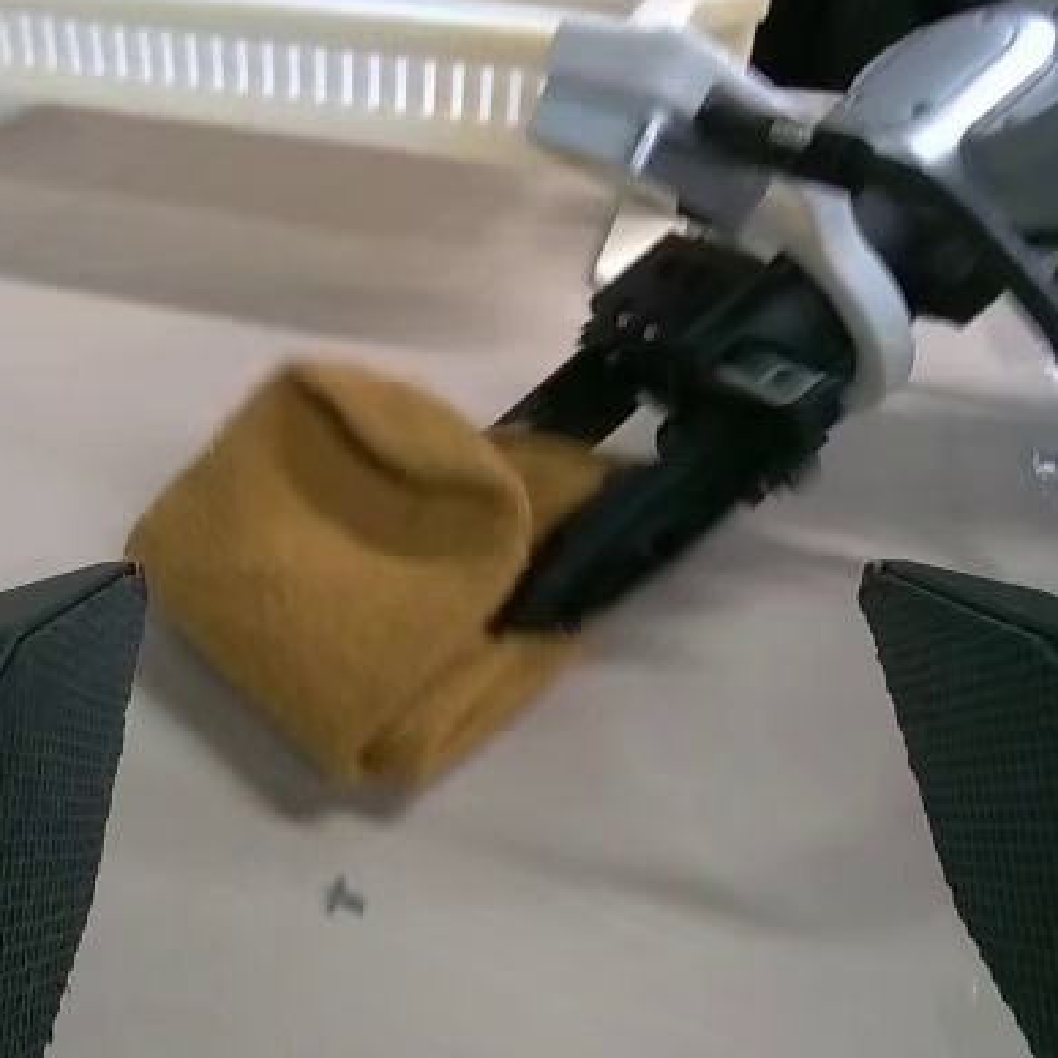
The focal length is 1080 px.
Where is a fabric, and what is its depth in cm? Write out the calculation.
Position in the image: (336, 552)
Edge pixels: (247, 405), (538, 689)
Apparent span = sqrt((538 - 247)^2 + (689 - 405)^2) = 407 px
Physical span ≈ 8.8 cm
Depth = focal length * physical span / apparent span = 1080 * 8.8 / 407 = 23.4 cm
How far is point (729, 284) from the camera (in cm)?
23.2
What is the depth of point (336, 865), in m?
0.197
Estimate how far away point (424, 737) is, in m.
0.212
